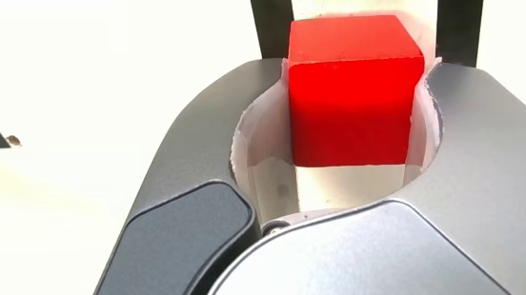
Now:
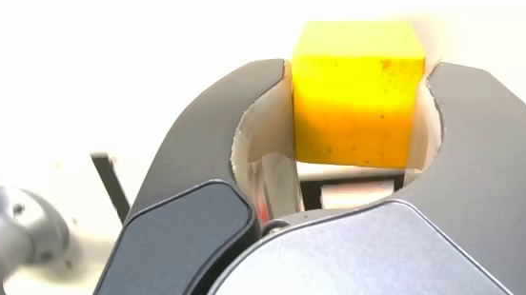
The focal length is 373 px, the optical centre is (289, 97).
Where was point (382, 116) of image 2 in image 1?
moved
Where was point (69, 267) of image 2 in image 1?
out of view
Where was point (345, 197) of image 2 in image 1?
out of view
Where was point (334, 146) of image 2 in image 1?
moved
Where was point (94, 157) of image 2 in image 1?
out of view
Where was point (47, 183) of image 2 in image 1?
out of view
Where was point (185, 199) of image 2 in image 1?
on the gripper
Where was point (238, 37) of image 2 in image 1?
out of view
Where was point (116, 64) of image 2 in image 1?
out of view
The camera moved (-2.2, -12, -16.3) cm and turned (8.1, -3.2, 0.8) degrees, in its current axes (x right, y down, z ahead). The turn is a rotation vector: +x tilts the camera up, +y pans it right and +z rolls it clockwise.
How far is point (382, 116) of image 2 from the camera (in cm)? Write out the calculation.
Same point in image 1: it moved, so can't triangulate
Depth ≈ 10.8 cm
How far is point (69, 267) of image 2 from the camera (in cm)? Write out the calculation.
Same point in image 1: out of view, so can't triangulate
Depth ≈ 41.3 cm
